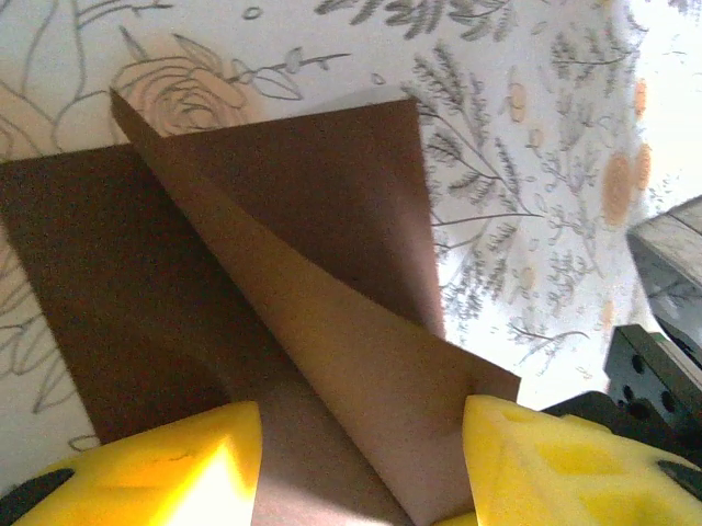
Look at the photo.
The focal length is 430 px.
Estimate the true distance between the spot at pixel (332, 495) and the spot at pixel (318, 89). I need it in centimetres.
about 10.3 cm
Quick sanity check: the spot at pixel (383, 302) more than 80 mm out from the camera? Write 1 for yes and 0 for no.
1
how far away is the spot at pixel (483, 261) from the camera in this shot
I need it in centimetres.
about 15.1 cm
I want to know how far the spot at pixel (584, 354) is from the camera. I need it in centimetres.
about 21.8 cm
